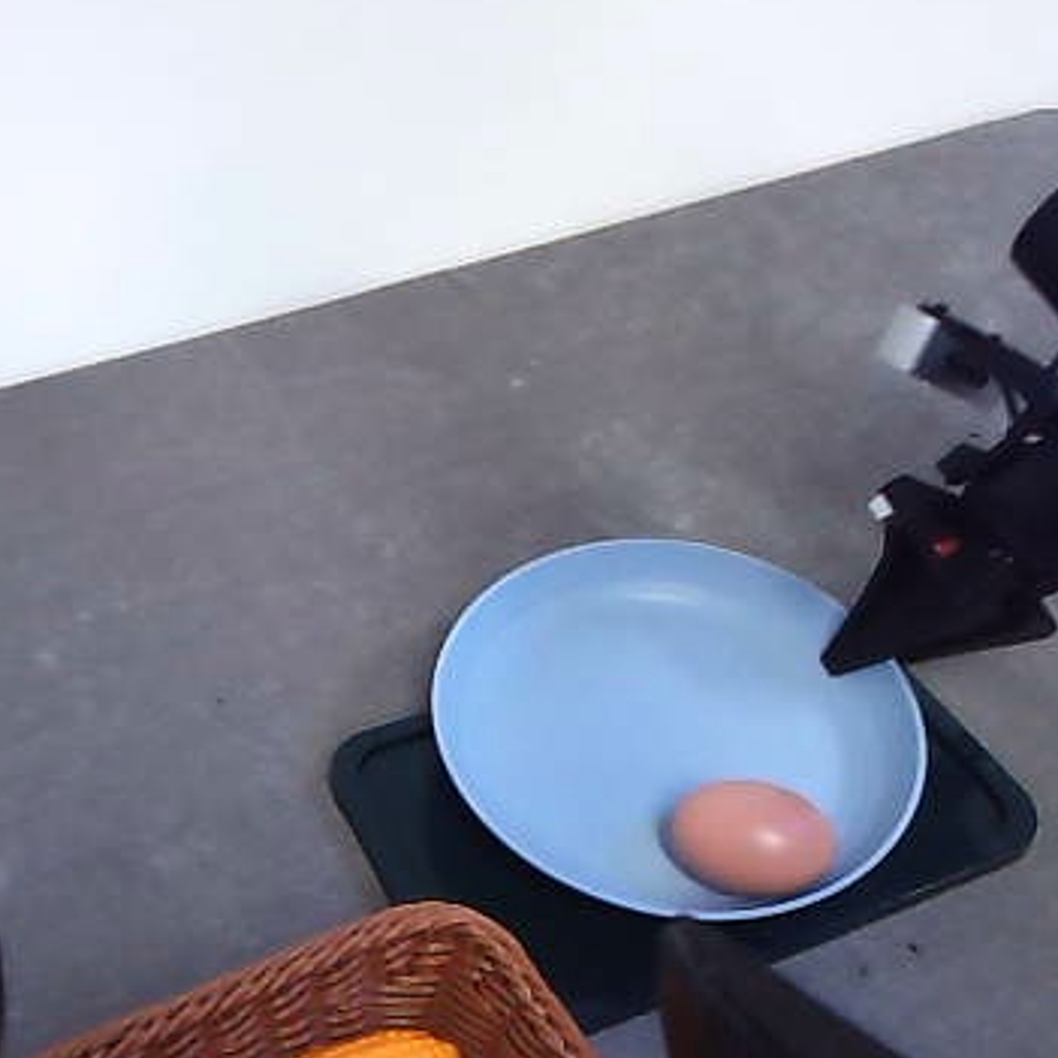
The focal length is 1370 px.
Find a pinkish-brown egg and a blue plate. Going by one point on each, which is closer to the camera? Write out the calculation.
Pinkish-brown egg: pixel (746, 839), depth ≈ 53.8 cm
Blue plate: pixel (619, 676), depth ≈ 64.9 cm
Comparison: 53.8 < 64.9
Answer: pinkish-brown egg
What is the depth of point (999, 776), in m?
0.602
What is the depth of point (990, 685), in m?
0.650
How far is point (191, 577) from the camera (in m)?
0.712
